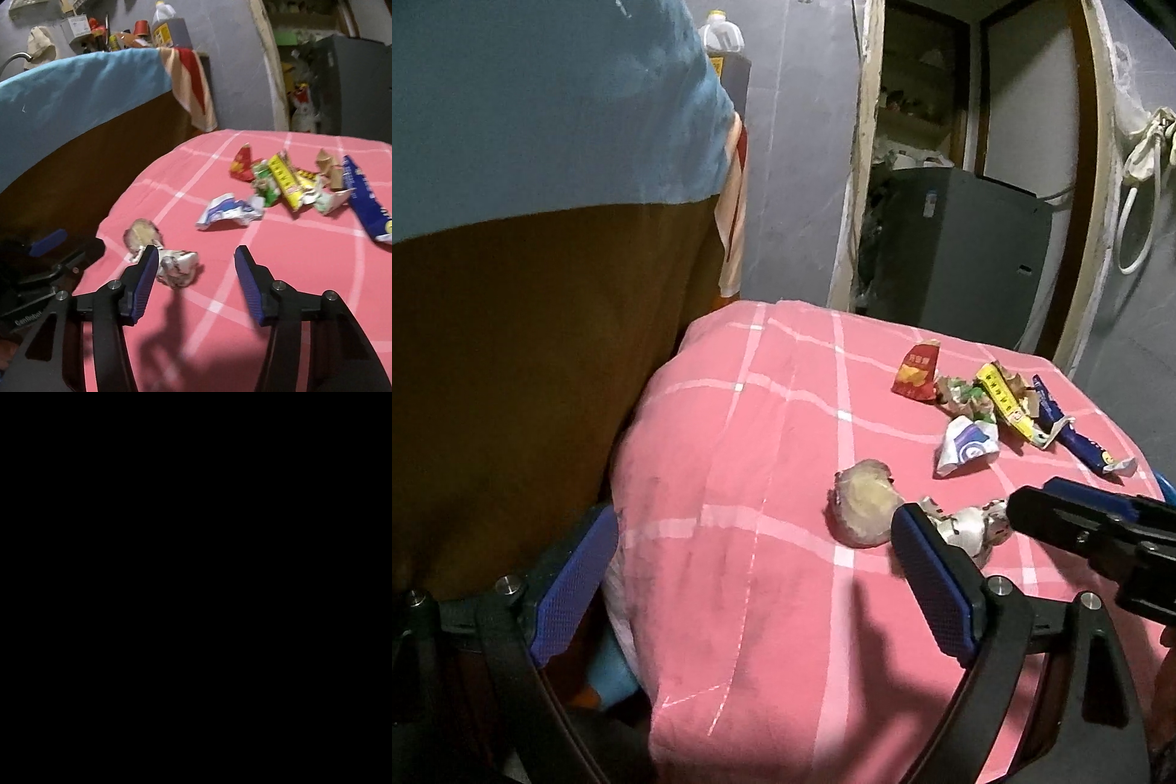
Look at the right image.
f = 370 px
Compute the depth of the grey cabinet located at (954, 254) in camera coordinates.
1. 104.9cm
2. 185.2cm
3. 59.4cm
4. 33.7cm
1
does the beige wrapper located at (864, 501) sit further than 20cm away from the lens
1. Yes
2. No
2
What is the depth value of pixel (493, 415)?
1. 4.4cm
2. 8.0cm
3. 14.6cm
2
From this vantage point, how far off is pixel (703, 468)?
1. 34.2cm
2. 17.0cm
2
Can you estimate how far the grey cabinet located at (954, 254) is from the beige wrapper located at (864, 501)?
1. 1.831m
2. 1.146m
2
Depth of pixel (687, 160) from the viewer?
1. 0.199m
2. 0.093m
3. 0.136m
1
